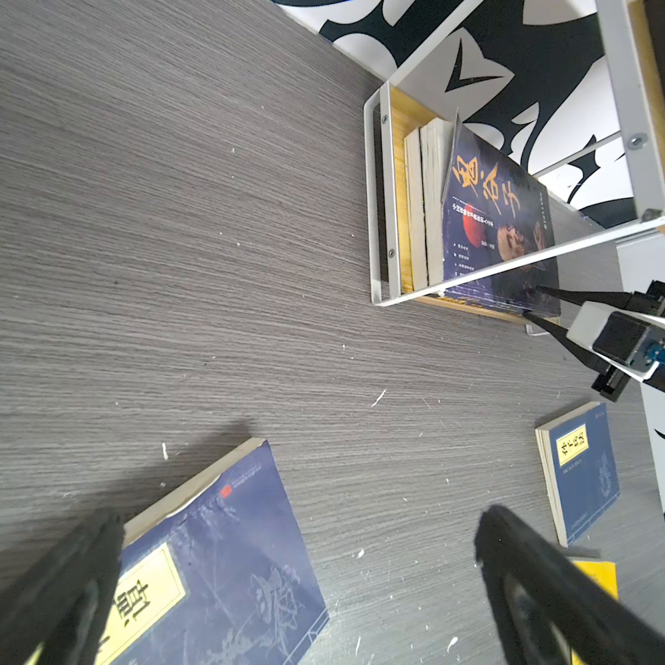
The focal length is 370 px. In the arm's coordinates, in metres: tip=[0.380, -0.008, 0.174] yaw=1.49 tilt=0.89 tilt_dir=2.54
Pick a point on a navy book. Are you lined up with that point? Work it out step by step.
Navy book: pixel (219, 599)
Spot straight below the gripper: (154, 473)
Error right in the image ≈ 0.041 m
Error up in the image ≈ -0.067 m
Image right, in the arm's axes = (cos(yaw), sin(yaw)) = (cos(1.49), sin(1.49)) = (0.081, 0.997)
Image up, in the arm's axes = (-sin(yaw), cos(yaw)) = (-0.997, 0.081)
Move = error right × image right + error up × image up = 0.041 × (0.081, 0.997) + (-0.067) × (-0.997, 0.081) = (0.070, 0.035) m
Target = tip + move = (0.380, -0.008) + (0.070, 0.035) = (0.450, 0.027) m
Length of the move = √(0.070² + 0.035²) = 0.078 m
Lined up (within 0.02 m)? 0.078 ≥ 0.02, so no
